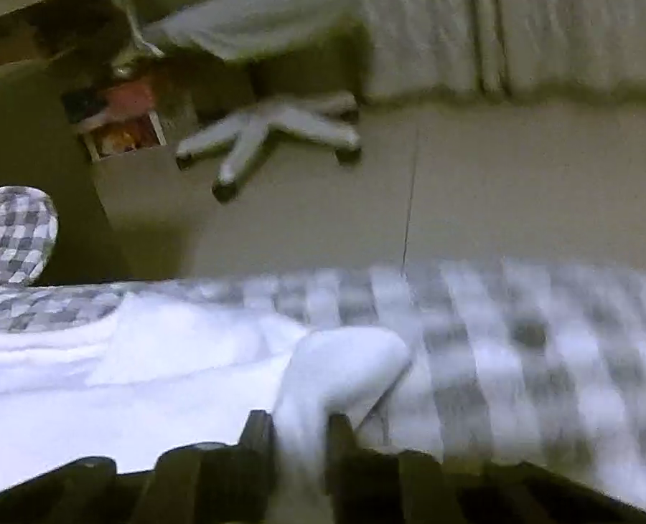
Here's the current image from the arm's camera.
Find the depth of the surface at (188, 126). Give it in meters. 1.76 m
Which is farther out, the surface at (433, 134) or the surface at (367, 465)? The surface at (433, 134)
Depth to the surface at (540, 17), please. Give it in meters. 1.34 m
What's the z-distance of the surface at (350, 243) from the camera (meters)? 1.14 m
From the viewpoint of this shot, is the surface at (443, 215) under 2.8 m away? Yes
